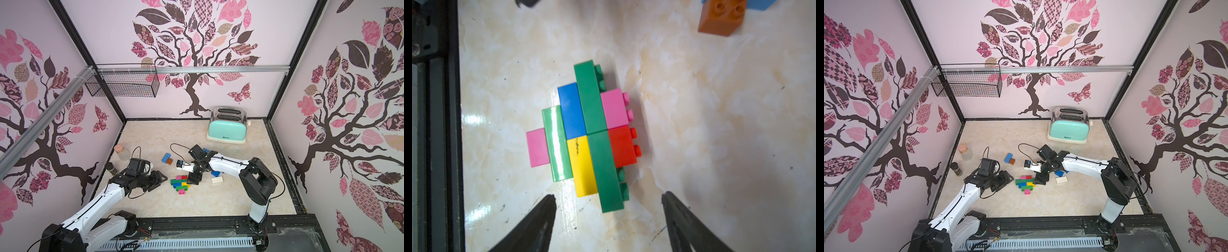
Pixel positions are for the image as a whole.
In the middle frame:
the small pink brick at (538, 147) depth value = 13.3 cm
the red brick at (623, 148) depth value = 12.5 cm
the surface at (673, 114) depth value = 15.1 cm
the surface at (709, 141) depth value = 14.5 cm
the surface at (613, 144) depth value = 12.6 cm
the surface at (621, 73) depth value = 16.1 cm
